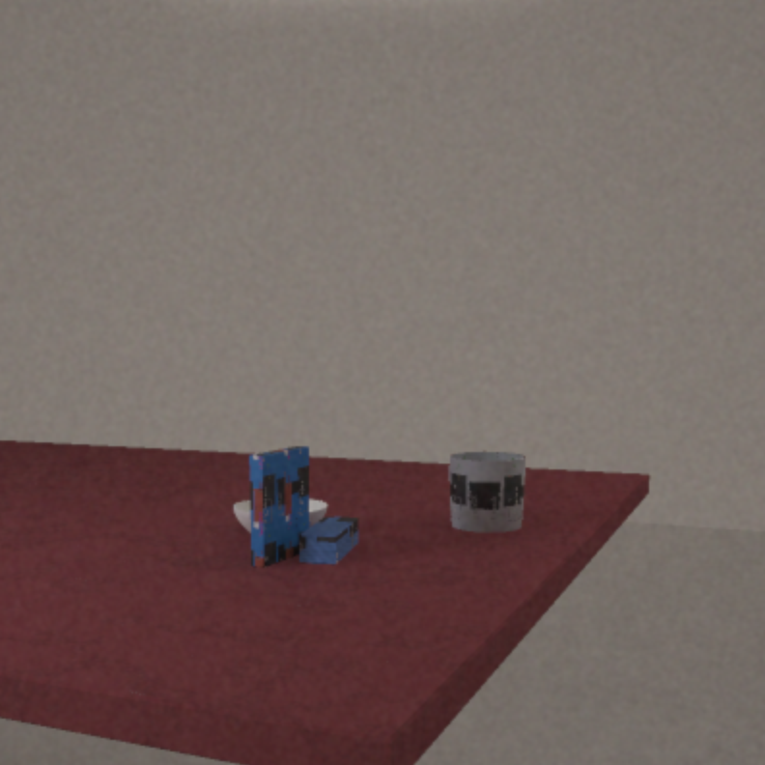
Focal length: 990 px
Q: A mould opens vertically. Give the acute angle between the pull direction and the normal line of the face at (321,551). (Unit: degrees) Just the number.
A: 90
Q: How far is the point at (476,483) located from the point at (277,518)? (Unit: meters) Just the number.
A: 0.236
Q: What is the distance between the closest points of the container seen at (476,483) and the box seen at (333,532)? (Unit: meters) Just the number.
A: 0.125
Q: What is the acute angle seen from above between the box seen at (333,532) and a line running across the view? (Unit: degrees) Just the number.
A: 79
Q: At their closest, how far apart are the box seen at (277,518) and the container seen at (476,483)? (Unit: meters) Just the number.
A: 0.180
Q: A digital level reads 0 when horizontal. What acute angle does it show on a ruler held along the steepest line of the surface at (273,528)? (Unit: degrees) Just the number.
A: 90
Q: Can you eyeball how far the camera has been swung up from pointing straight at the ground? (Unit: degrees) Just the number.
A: 87
